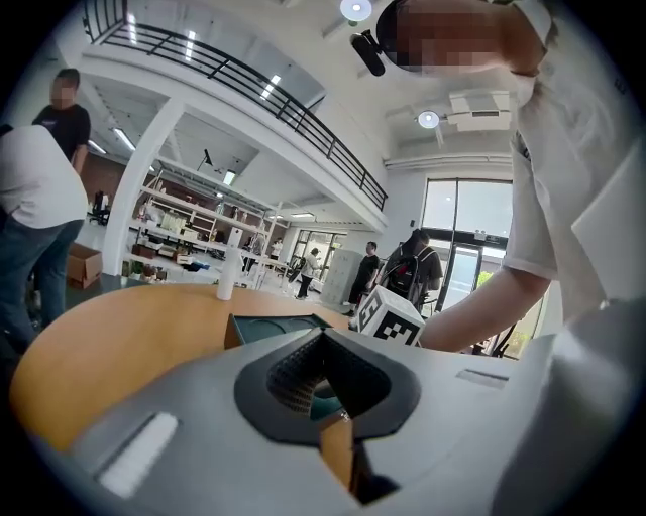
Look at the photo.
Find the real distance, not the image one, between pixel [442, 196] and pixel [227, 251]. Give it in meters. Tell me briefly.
Looks like 5.26 metres.
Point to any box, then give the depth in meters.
[264, 325], 0.30 metres
